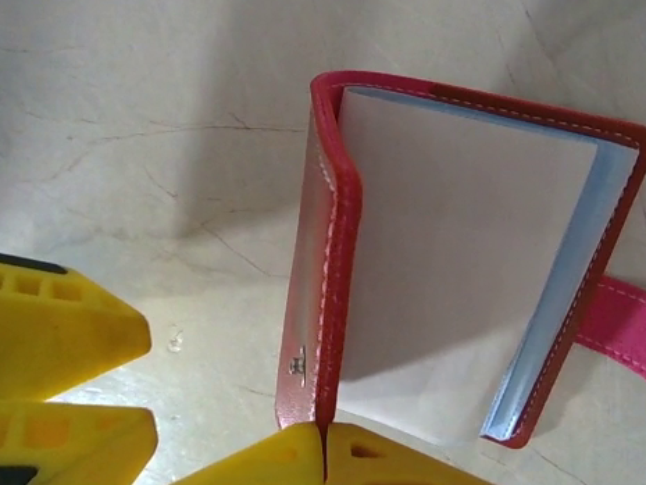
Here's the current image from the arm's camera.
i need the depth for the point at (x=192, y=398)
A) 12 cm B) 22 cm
B)
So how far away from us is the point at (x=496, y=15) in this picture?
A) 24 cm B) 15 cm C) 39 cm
B)
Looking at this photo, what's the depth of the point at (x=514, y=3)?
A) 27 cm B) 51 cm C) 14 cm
C)
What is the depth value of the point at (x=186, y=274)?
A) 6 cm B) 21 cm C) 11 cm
B)
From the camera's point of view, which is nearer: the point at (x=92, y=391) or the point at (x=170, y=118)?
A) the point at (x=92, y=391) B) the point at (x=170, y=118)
B)
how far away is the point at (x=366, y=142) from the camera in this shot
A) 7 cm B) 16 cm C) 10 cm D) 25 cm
C)
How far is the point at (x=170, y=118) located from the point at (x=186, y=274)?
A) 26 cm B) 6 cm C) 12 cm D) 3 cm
B)
